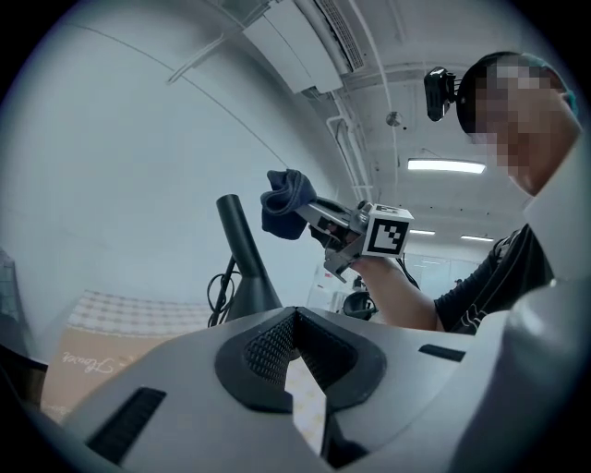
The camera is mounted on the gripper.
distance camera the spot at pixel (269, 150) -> 1.238 metres
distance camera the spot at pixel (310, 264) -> 2.063 metres
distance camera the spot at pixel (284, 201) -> 0.204 metres
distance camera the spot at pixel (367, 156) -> 2.122 metres
